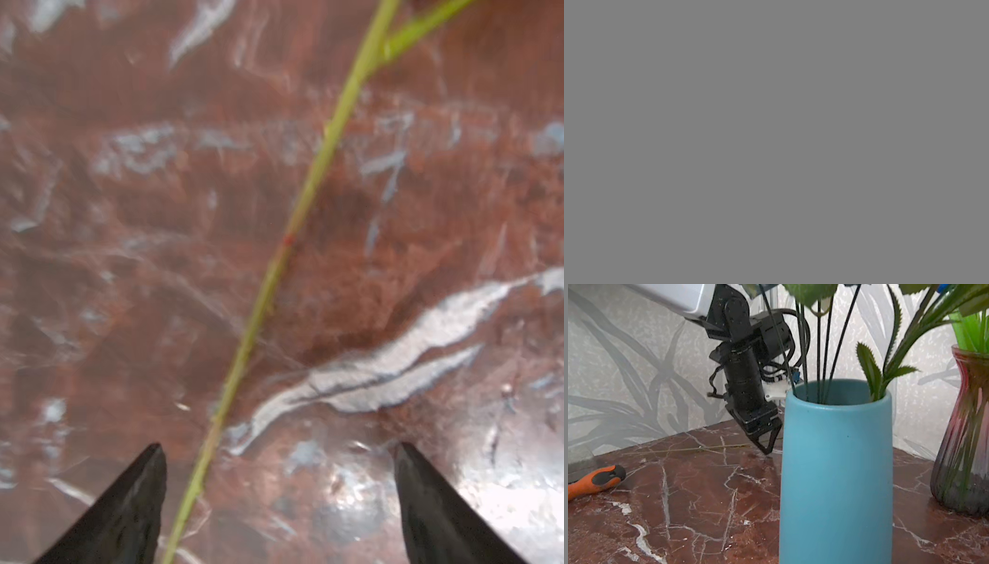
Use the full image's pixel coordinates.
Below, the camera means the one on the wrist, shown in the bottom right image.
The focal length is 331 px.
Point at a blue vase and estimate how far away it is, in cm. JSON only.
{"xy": [834, 537], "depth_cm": 22.2}
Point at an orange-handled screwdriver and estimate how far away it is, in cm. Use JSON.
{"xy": [586, 484], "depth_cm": 50.2}
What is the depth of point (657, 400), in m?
0.78
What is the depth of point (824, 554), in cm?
22.7
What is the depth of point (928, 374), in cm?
65.5
